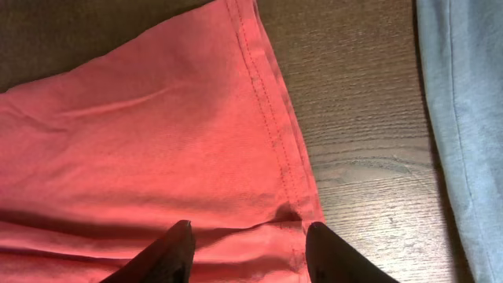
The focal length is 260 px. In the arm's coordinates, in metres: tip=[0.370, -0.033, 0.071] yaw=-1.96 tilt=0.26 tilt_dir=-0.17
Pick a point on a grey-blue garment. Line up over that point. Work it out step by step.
Grey-blue garment: at (460, 23)
Where the gripper would land: (256, 171)
Offset right in the image ≈ 0.113 m
Offset up in the image ≈ 0.092 m
Image right, in the arm's axes = (cos(yaw), sin(yaw)) = (cos(-1.96), sin(-1.96)) = (-0.379, -0.925)
Image up, in the arm's axes = (-sin(yaw), cos(yaw)) = (0.925, -0.379)
Move = offset right · image right + offset up · image up = 0.113 · (-0.379, -0.925) + 0.092 · (0.925, -0.379) = (0.042, -0.139) m
New position = tip + move = (0.370, -0.033) + (0.042, -0.139) = (0.412, -0.172) m
Distance to move = √(0.042² + (-0.139)²) = 0.145 m
Lined up before moving (within 0.02 m)? 0.145 ≥ 0.02, so no
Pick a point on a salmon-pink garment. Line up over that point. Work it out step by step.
Salmon-pink garment: at (151, 138)
Where the gripper would land: (256, 171)
Offset right in the image ≈ -0.073 m
Offset up in the image ≈ 0.022 m
Image right, in the arm's axes = (cos(yaw), sin(yaw)) = (cos(-1.96), sin(-1.96)) = (-0.379, -0.925)
Image up, in the arm's axes = (-sin(yaw), cos(yaw)) = (0.925, -0.379)
Move = offset right · image right + offset up · image up = -0.073 · (-0.379, -0.925) + 0.022 · (0.925, -0.379) = (0.048, 0.059) m
New position = tip + move = (0.370, -0.033) + (0.048, 0.059) = (0.418, 0.026) m
Distance to move = √(0.048² + 0.059²) = 0.076 m
Lined up before moving (within 0.02 m)? 0.076 ≥ 0.02, so no
